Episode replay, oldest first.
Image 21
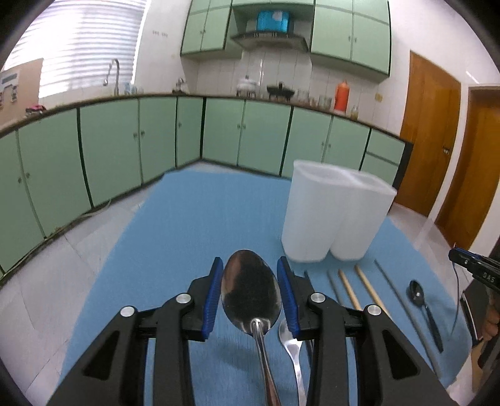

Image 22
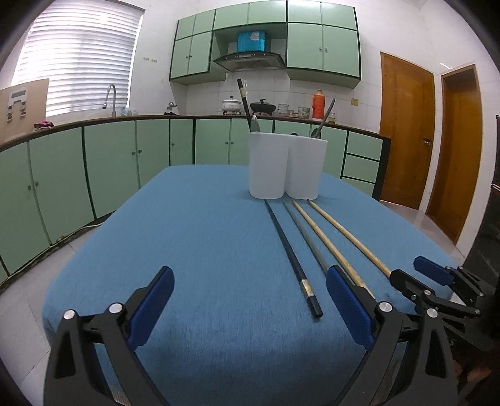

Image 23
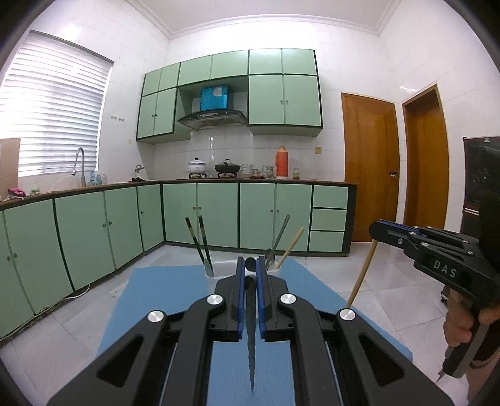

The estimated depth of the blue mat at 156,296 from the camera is 43.0 centimetres.
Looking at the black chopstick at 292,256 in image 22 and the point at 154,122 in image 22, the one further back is the point at 154,122 in image 22.
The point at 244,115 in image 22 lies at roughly 181.4 centimetres from the camera.
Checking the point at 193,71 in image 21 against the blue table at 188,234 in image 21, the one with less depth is the blue table at 188,234 in image 21.
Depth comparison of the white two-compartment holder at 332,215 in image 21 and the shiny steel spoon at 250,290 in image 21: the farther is the white two-compartment holder.
